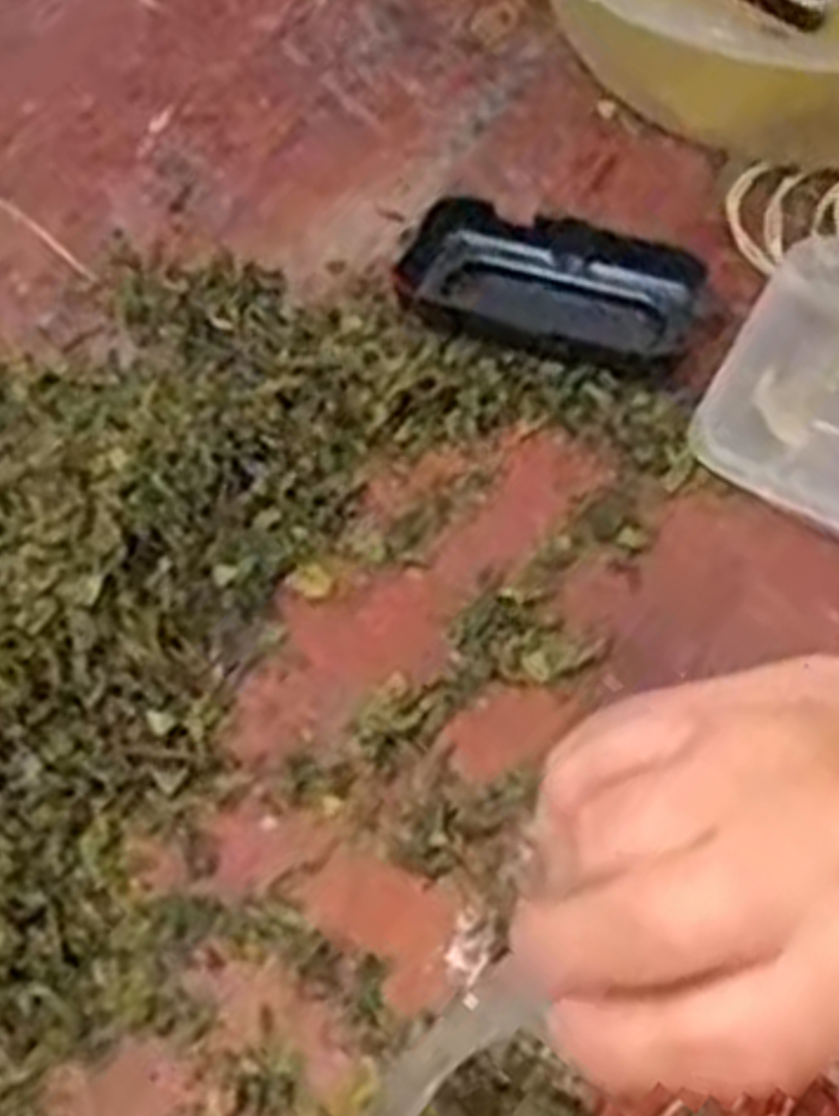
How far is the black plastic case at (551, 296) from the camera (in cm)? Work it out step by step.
Endpoints: (403, 244), (699, 322)
Real size ≈ 11.3 cm
Apparent size = sqrt((699 - 403)^2 + (322 - 244)^2) = 306 px
Focal length ≈ 1640 px
Distance = focal length * real size / apparent size = 1640 * 11.3 / 306 = 60.6 cm
